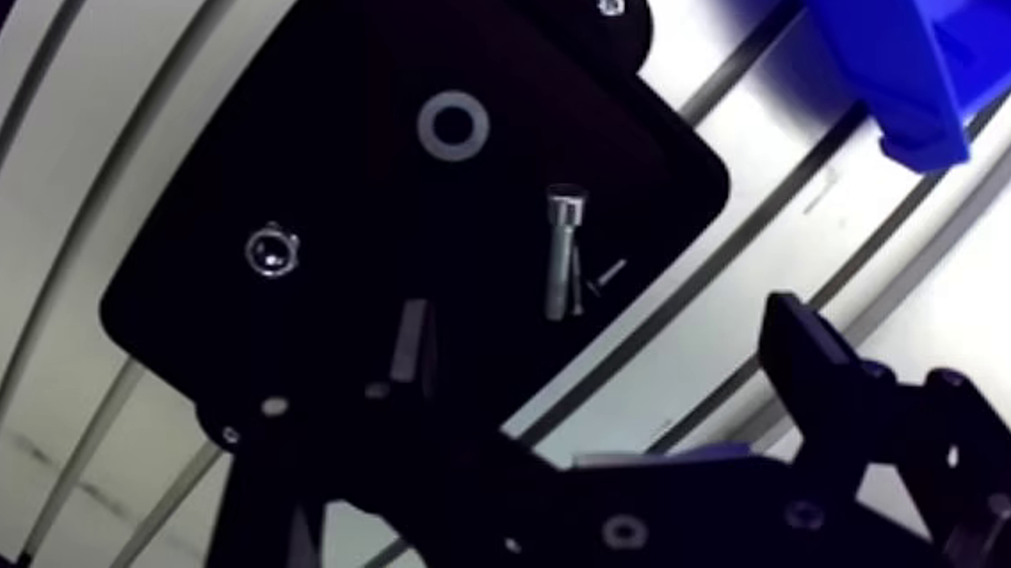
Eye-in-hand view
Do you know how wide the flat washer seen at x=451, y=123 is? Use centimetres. 2.4 centimetres
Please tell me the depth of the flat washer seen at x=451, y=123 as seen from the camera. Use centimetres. 22.2 centimetres
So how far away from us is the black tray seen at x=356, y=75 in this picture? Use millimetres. 215 millimetres
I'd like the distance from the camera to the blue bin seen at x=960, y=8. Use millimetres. 209 millimetres
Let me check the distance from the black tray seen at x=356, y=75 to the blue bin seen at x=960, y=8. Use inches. 9.1 inches
